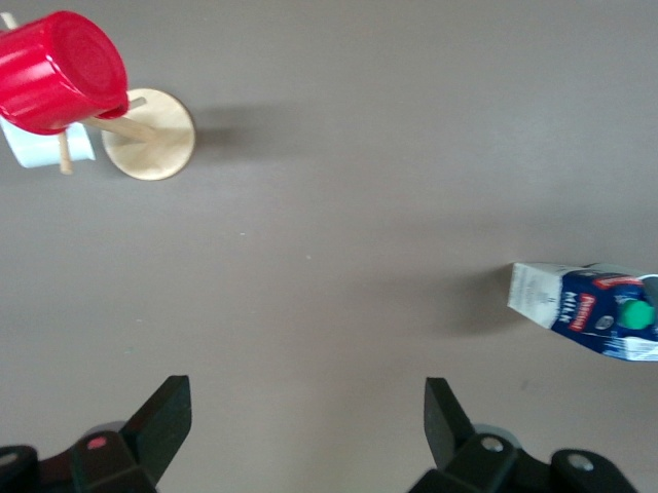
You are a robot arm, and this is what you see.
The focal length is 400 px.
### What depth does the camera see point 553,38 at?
around 55.9 centimetres

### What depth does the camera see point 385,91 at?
around 56.3 centimetres

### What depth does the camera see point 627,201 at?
around 59.8 centimetres

